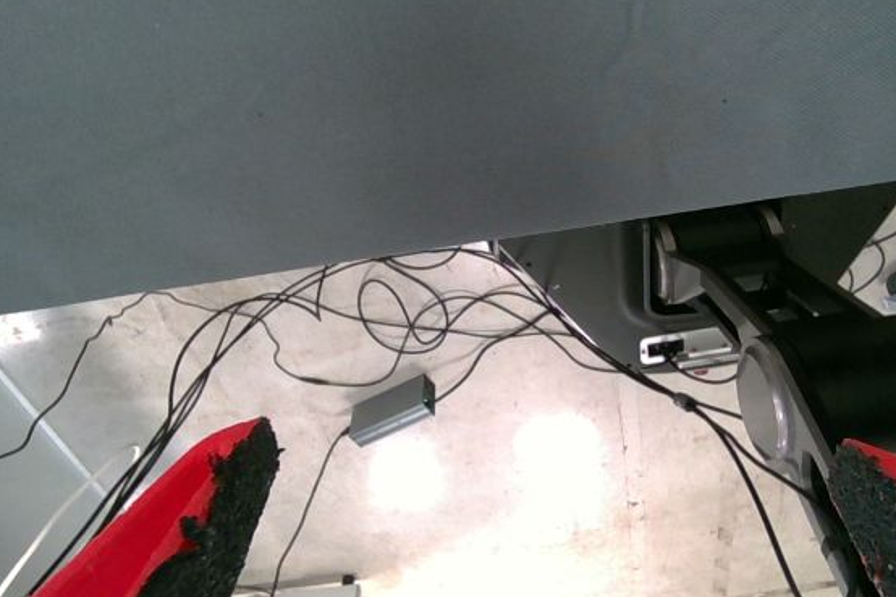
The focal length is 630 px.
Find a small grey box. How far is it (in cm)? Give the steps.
Pixel: (398, 408)
Edge pixels: (350, 429), (434, 391)
Size in pixels = √((434 − 350)² + (429 − 391)²) = 92 px
Physical size ≈ 21.0 cm
Distance from the camera = focal length × physical size ÷ size in pixels = 630 × 21.0 ÷ 92 = 143.8 cm
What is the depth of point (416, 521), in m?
1.759
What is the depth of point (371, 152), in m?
0.216
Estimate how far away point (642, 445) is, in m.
1.623
